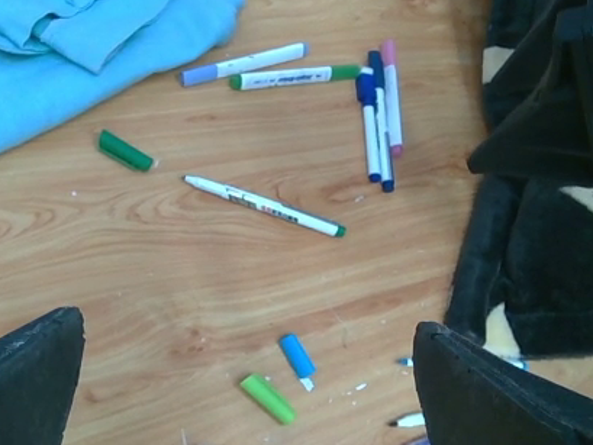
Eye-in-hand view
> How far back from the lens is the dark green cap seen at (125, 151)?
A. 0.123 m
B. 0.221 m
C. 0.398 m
C
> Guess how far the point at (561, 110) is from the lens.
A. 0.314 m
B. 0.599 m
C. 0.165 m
A
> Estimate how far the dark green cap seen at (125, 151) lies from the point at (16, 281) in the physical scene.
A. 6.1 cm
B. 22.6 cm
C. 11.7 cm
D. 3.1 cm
C
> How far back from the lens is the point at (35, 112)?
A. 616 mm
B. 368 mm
B
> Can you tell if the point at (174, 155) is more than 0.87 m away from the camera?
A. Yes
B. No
B
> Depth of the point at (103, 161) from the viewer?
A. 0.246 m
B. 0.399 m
B
